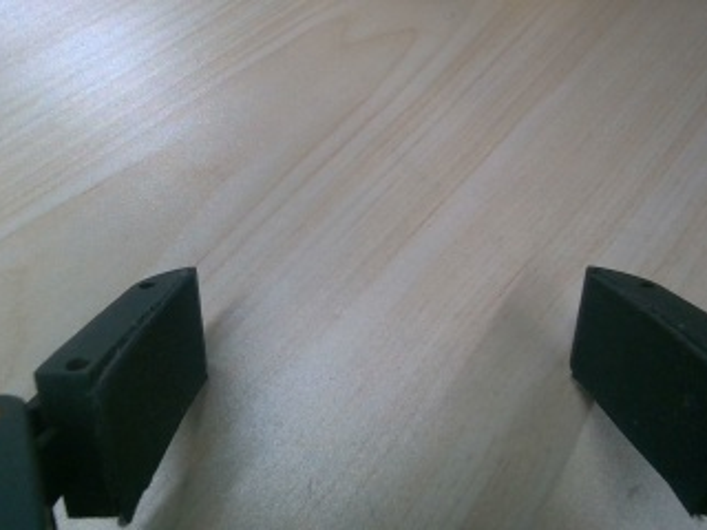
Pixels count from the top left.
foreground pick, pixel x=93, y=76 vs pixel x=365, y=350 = pixel x=365, y=350
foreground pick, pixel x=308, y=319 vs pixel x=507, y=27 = pixel x=308, y=319
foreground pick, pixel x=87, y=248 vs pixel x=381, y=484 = pixel x=381, y=484
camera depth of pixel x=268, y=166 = 12.8 cm
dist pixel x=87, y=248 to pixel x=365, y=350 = 7.2 cm
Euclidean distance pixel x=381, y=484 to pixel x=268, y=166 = 8.3 cm
